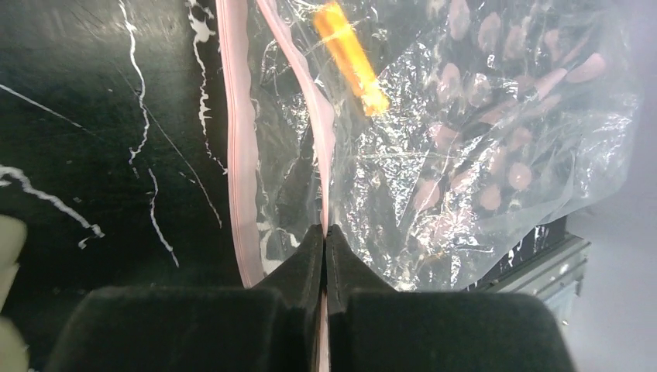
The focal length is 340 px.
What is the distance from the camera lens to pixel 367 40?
7.94 inches

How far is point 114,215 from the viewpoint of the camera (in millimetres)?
156

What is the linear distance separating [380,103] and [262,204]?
0.094 m

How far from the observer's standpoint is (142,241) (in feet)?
0.545

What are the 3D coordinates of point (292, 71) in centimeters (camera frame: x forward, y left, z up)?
(18.1, 2.0, 6.4)

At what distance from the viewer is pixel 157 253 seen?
17.1 centimetres

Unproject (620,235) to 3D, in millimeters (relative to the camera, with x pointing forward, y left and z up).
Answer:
(423, -372, -58)

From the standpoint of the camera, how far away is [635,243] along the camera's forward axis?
413mm

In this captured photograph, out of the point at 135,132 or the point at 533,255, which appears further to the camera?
the point at 533,255

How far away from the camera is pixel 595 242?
451mm

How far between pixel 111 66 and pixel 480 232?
1.009ft

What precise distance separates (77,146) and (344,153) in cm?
13.7

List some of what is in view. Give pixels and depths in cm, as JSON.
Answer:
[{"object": "zip-top bag", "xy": [496, 139], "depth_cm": 29.0}]

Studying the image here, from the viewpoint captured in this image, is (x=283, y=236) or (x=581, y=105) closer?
(x=283, y=236)

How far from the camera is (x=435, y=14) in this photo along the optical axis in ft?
0.733

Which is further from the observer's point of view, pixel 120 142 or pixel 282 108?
pixel 282 108

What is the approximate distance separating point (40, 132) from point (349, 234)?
172 mm

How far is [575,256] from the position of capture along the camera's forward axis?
0.457 meters
